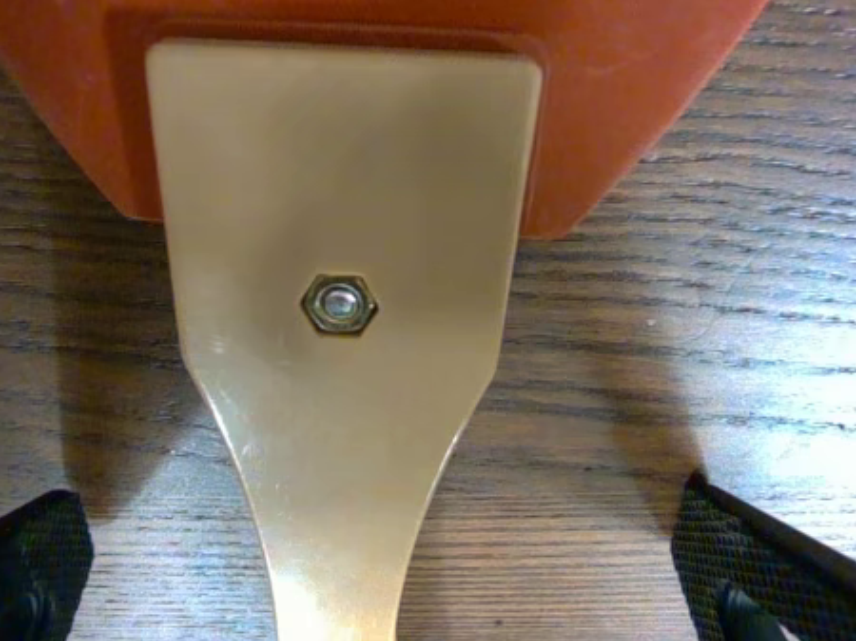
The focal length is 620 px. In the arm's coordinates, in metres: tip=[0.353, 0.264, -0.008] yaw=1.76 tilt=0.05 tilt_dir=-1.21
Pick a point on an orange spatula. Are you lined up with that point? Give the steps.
Orange spatula: at (337, 187)
Going straight down, the gripper lands at: (379, 520)
Offset right in the picture ≈ -0.003 m
Offset up in the picture ≈ 0.057 m
Picture right, in the arm's axes = (cos(yaw), sin(yaw)) = (cos(1.76), sin(1.76)) = (-0.188, 0.982)
Picture up, in the arm's axes = (-sin(yaw), cos(yaw)) = (-0.982, -0.188)
Move = offset right × picture right + offset up × picture up = -0.003 × (-0.188, 0.982) + 0.057 × (-0.982, -0.188) = (-0.055, -0.014) m
Goal = tip + move = (0.353, 0.264) + (-0.055, -0.014) = (0.298, 0.250) m
Length of the move = √((-0.055)² + (-0.014)²) = 0.057 m
Lined up (within 0.02 m)? 0.057 ≥ 0.02, so no
